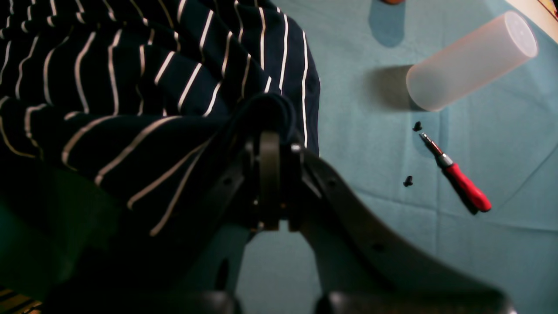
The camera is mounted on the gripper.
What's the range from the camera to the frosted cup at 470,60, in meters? 0.296
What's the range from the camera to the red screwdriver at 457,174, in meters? 0.358
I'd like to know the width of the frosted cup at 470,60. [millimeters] 69
